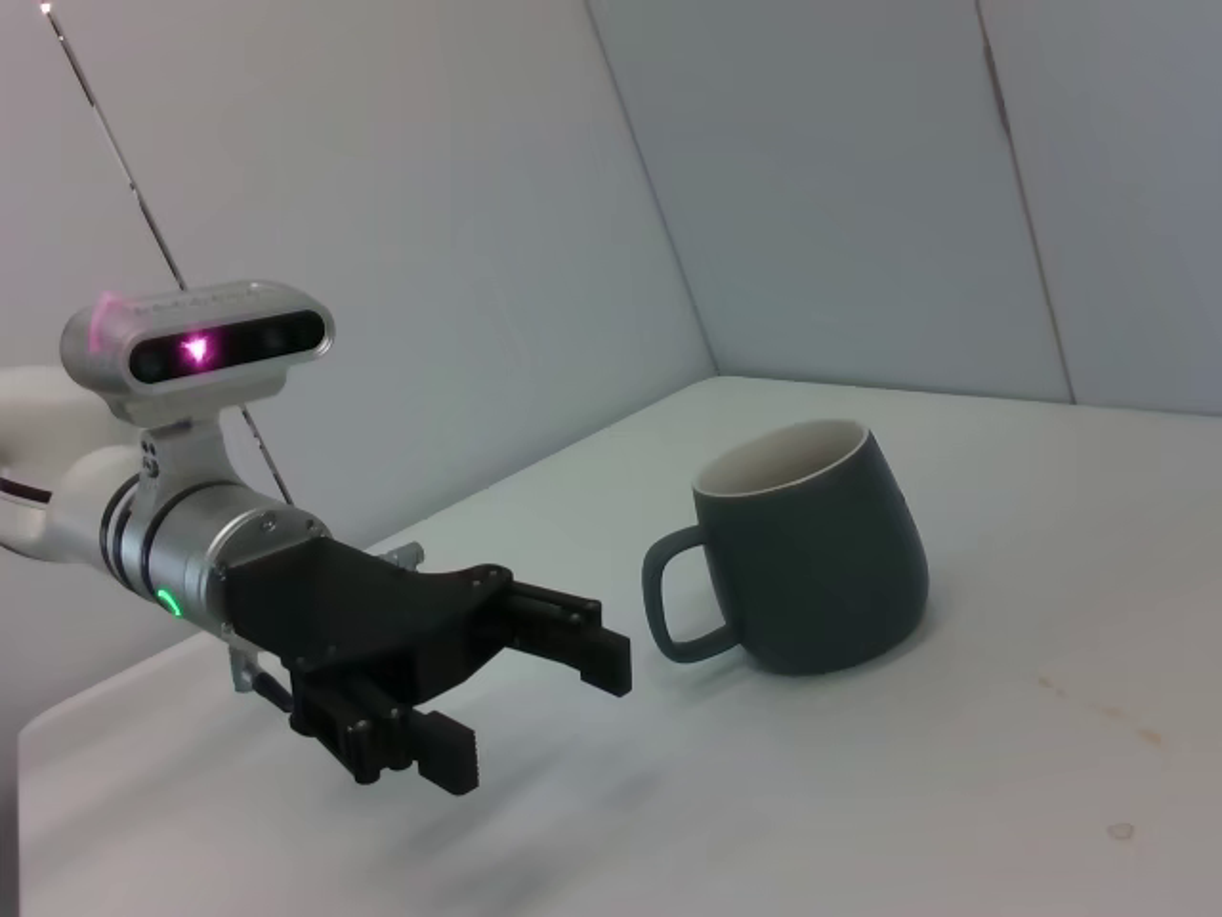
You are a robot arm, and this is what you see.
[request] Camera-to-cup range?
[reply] 0.467 m.
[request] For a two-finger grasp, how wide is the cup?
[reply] 0.121 m.
